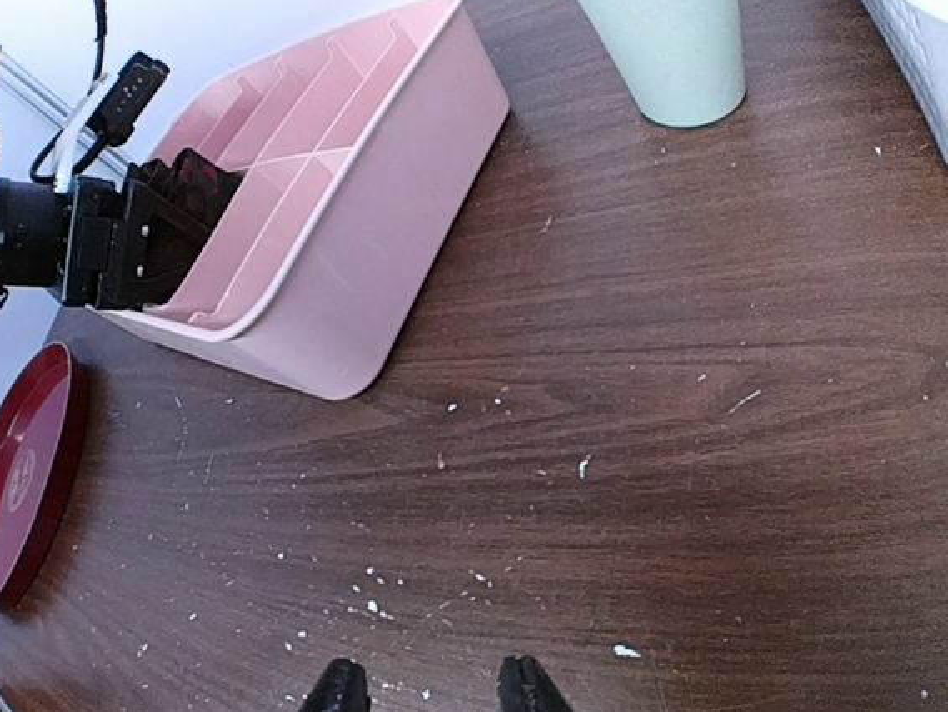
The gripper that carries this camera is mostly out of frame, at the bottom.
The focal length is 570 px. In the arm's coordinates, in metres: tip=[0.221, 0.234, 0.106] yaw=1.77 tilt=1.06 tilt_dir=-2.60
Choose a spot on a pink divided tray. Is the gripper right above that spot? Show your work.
Pink divided tray: pixel (299, 265)
Spot straight below the gripper: (586, 679)
Gap right in the image: about -0.068 m
Gap up in the image: about 0.148 m
Image right, in the arm's axes = (cos(yaw), sin(yaw)) = (cos(1.77), sin(1.77)) = (-0.198, 0.980)
Image up, in the arm's axes = (-sin(yaw), cos(yaw)) = (-0.980, -0.198)
Move = gap right * image right + gap up * image up = -0.068 * (-0.198, 0.980) + 0.148 * (-0.980, -0.198) = (-0.132, -0.096) m
Goal = tip + move = (0.221, 0.234) + (-0.132, -0.096) = (0.089, 0.138) m
Length of the move = sqrt((-0.132)^2 + (-0.096)^2) = 0.163 m
Lined up (within 0.02 m)? 0.163 >= 0.02, so no
